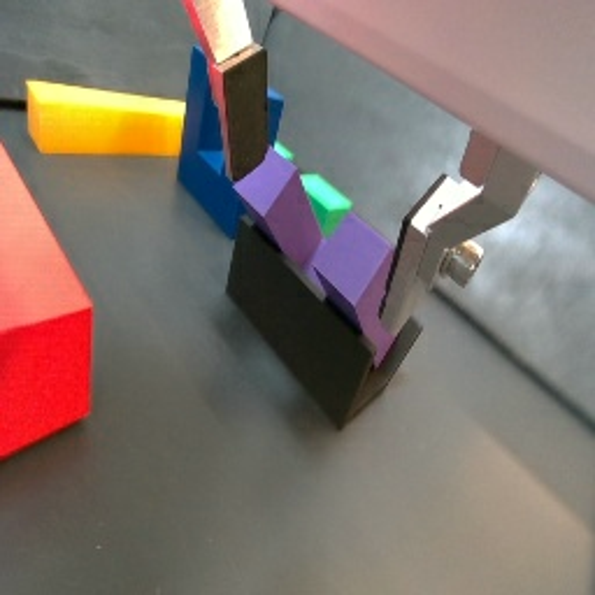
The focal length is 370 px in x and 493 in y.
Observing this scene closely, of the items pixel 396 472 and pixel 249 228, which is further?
pixel 249 228

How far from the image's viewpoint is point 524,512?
23.2 cm

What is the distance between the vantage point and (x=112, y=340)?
0.699ft

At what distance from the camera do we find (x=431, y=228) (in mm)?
111

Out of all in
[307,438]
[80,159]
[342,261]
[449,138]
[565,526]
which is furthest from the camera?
[449,138]

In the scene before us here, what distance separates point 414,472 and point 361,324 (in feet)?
0.273

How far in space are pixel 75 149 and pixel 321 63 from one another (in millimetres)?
375

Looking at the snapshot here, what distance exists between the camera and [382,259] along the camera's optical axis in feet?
0.600

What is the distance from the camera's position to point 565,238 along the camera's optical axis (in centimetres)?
38.4

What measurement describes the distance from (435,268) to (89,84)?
0.442 metres

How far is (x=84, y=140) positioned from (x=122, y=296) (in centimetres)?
17.8

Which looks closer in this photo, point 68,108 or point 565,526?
point 565,526

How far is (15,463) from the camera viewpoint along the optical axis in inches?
5.97

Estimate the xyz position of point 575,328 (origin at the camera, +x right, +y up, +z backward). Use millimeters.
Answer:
(281, -21, -355)

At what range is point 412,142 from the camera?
1.554 feet

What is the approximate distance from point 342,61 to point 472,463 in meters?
0.472

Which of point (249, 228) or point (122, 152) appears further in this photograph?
point (122, 152)

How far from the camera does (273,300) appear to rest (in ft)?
0.813

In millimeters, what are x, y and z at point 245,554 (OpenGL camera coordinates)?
(-20, -84, -159)

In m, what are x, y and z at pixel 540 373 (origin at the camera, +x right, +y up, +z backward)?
(0.244, -0.053, -0.352)

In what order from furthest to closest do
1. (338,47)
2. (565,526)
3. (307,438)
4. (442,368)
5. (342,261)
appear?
(338,47), (442,368), (565,526), (307,438), (342,261)

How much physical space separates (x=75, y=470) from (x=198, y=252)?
6.77 inches

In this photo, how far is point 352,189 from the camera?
1.571 feet
